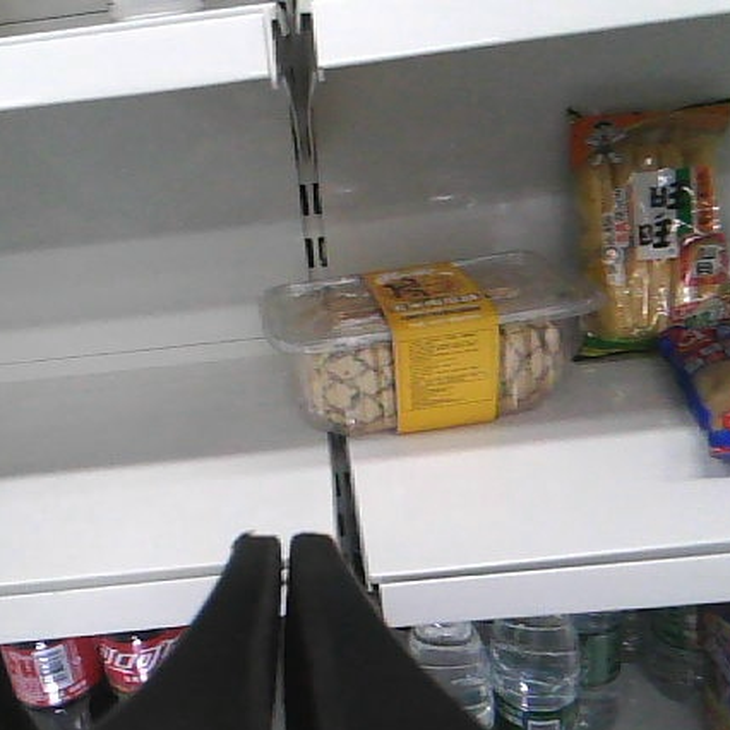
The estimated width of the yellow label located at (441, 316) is 7.2 centimetres.
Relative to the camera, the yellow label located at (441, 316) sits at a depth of 58.7 centimetres.
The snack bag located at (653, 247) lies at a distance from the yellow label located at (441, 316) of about 22.5 centimetres.
